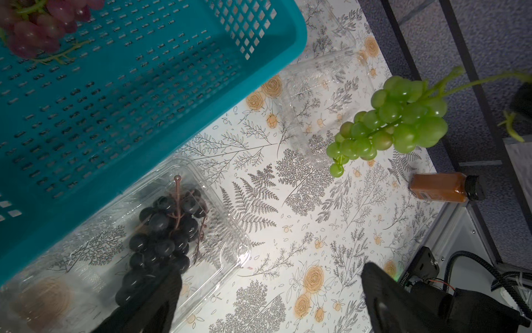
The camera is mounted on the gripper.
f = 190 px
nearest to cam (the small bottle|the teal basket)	the teal basket
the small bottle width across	5.1 centimetres
